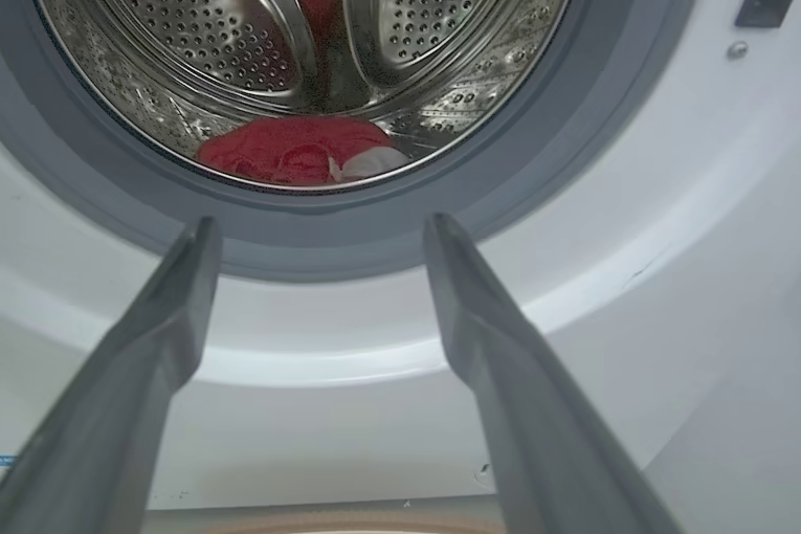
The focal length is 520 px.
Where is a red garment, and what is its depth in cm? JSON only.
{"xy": [282, 149], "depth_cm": 38.2}
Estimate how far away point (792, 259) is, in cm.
30.2
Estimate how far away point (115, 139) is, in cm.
32.3
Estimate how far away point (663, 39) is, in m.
0.235
